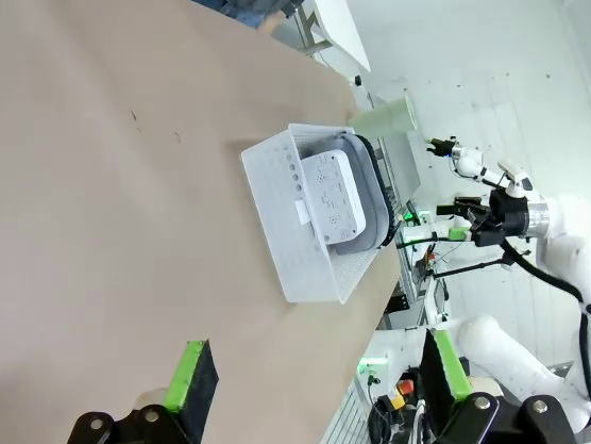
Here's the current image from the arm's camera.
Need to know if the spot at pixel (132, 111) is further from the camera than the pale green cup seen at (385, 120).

No

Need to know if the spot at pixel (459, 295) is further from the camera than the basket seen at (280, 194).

Yes

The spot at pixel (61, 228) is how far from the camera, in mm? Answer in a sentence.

The range from the camera to the spot at pixel (61, 228) is 222mm.

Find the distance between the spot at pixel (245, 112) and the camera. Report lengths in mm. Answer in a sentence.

In camera coordinates, the spot at pixel (245, 112) has a depth of 483mm.

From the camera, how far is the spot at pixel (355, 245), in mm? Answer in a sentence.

The spot at pixel (355, 245) is at a depth of 618mm.

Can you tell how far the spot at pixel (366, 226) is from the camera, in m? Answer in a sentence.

The depth of the spot at pixel (366, 226) is 0.609m.

